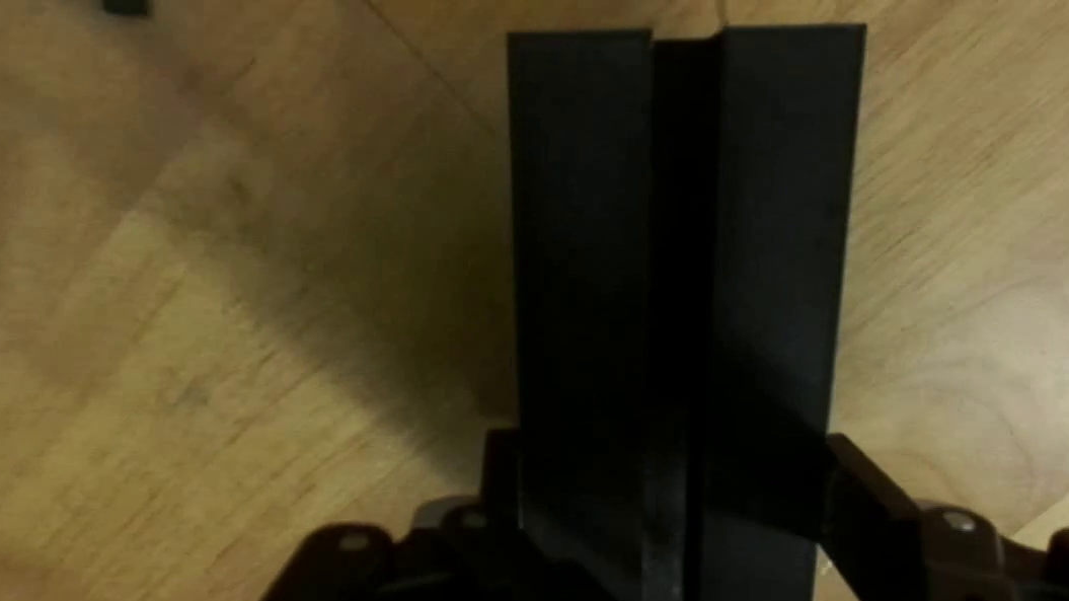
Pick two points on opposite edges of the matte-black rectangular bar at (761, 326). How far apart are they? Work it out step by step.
Actual size ≈ 2.4 cm
Edges: (712, 324), (835, 330)
Size in pixels = √((835 − 712)² + (330 − 324)²) = 123 px
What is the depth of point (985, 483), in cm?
21.0
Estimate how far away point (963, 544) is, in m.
0.116
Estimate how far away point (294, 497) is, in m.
0.198
